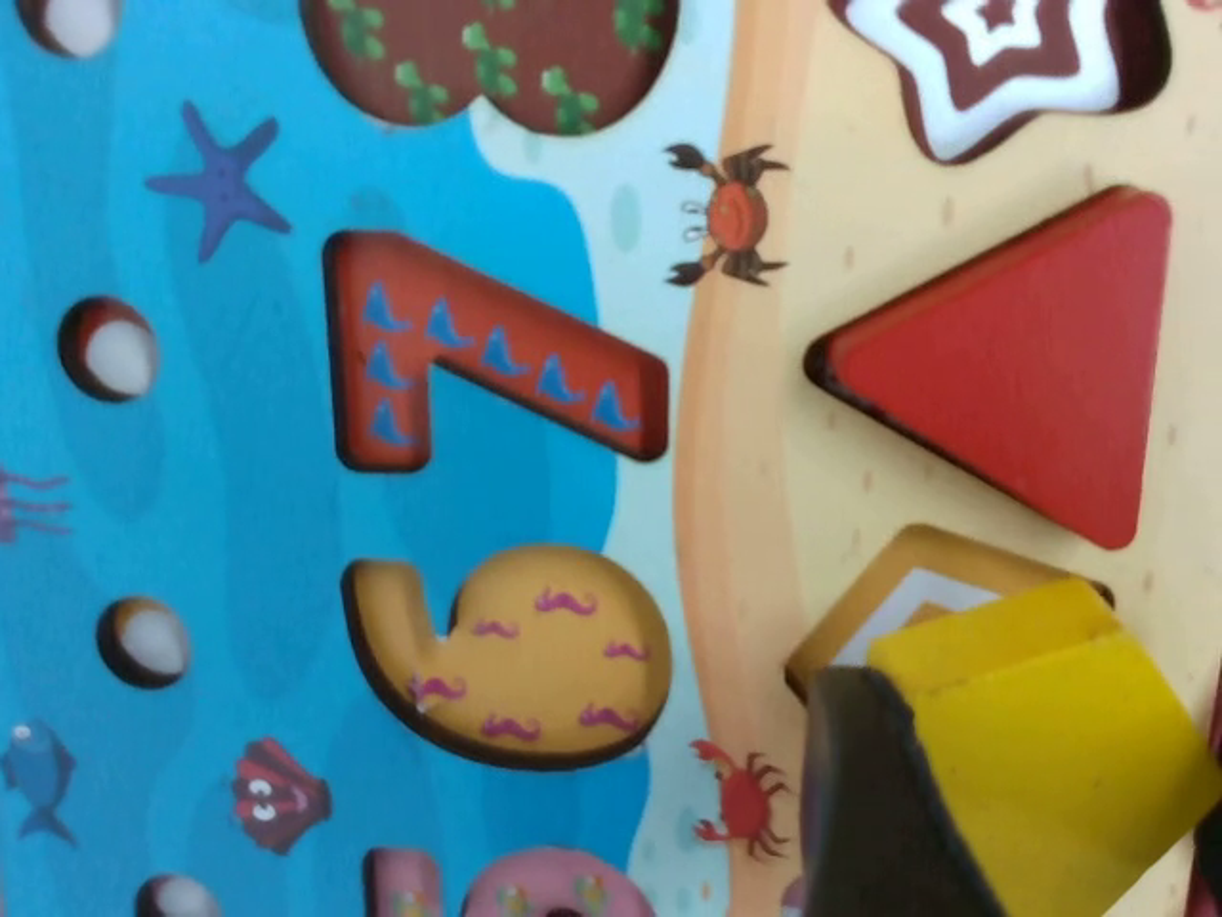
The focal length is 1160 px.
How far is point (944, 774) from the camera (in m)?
0.111
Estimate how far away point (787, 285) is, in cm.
12.1
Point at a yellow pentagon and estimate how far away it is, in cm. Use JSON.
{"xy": [1049, 730], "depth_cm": 10.9}
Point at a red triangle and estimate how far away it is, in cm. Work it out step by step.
Location: (1022, 365)
Endpoints: (960, 463), (1120, 187)
Apparent size = √((1120 − 960)² + (463 − 187)²) = 319 px
Physical size ≈ 3.1 cm
Depth = focal length × physical size / apparent size = 1160 × 3.1 / 319 = 11.3 cm
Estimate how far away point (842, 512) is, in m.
0.127
